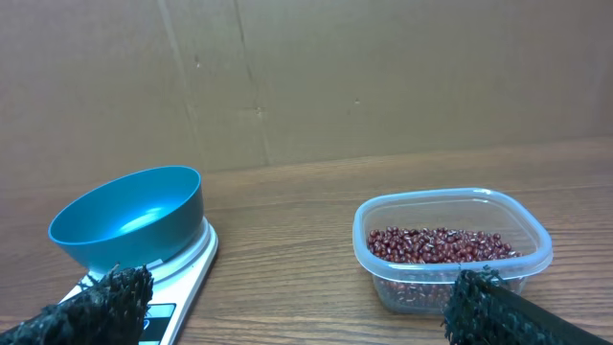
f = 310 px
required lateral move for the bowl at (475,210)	Right.
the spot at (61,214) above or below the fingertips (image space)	Above.
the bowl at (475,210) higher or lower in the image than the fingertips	Higher.
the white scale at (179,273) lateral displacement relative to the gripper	Left by 0.142 m.
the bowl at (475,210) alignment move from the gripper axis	Right by 0.179 m, down by 0.102 m.
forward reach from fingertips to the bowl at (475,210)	0.209 m.
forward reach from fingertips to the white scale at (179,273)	0.198 m.
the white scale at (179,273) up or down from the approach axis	Down.
